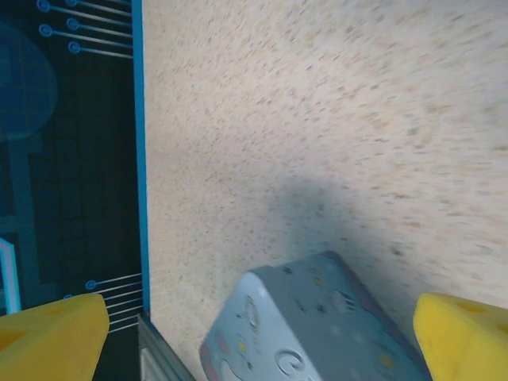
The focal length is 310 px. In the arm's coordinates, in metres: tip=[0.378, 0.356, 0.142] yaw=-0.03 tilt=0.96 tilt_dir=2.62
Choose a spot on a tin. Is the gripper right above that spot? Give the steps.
Tin: at (317, 325)
Where the gripper would land: (441, 244)
Offset right in the picture ≈ -0.042 m
Offset up in the picture ≈ -0.044 m
Picture right, in the arm's axes = (cos(yaw), sin(yaw)) = (cos(-0.03), sin(-0.03)) = (1.000, -0.030)
Picture up, in the arm's axes = (-sin(yaw), cos(yaw)) = (0.030, 1.000)
Move = offset right × picture right + offset up × picture up = -0.042 × (1.000, -0.030) + (-0.044) × (0.030, 1.000) = (-0.043, -0.043) m
Goal = tip + move = (0.378, 0.356) + (-0.043, -0.043) = (0.335, 0.313) m
Distance to move = √((-0.043)² + (-0.043)²) = 0.061 m
Lined up (within 0.02 m)? 0.061 ≥ 0.02, so no
